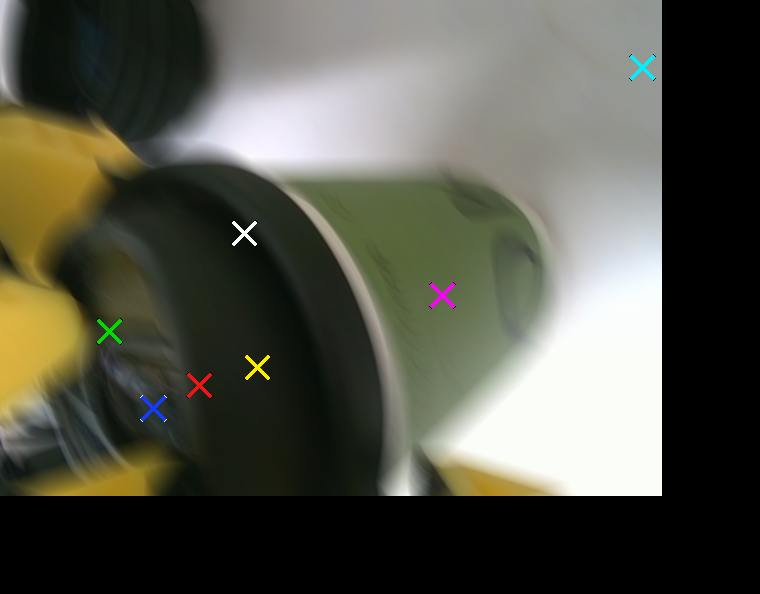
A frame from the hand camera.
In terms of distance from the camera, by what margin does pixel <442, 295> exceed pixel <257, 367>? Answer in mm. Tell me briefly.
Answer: That's about 28 mm.
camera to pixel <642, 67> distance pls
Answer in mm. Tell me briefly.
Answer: Pixel <642, 67> sits about 145 mm away.
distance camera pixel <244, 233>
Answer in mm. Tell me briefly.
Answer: Estimated at 90 mm.
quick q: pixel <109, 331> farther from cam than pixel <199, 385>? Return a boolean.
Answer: True
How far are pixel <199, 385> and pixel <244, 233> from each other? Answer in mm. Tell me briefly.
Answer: Roughly 26 mm.
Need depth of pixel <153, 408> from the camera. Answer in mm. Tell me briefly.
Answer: It's roughly 102 mm from the lens.
